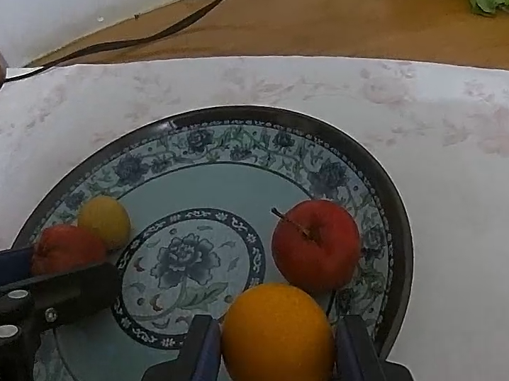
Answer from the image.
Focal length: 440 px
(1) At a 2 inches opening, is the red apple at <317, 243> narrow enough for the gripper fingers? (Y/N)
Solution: Y
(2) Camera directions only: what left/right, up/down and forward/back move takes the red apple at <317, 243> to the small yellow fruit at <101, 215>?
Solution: left by 3.5 inches, then up by 0.4 inches, then forward by 1.6 inches
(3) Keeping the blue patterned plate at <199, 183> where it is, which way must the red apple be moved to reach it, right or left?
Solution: left
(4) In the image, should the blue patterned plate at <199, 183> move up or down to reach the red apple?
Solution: down
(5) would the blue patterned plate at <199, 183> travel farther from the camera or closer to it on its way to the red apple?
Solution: closer
